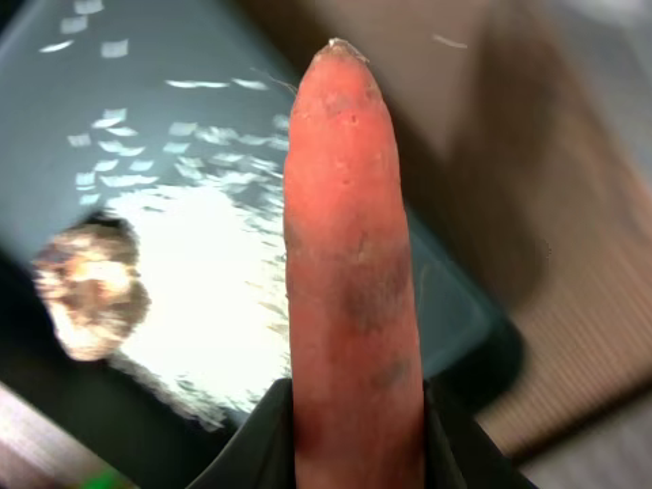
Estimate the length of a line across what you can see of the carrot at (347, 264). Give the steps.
Physical span ≈ 2.4 cm
Endpoints: (287, 267), (409, 262)
Span in pixels = √((409 - 287)² + (267 - 262)²) = 122 px
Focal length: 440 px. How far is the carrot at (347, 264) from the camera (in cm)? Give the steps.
Distance from the camera = focal length · physical span / span in pixels = 440 · 2.4 / 122 = 8.7 cm
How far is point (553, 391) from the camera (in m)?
0.241
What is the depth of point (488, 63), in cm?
18.8
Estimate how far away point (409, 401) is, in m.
0.083
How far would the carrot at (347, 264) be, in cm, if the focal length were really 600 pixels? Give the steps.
Distance from the camera = focal length · physical span / span in pixels = 600 · 2.4 / 122 = 11.8 cm
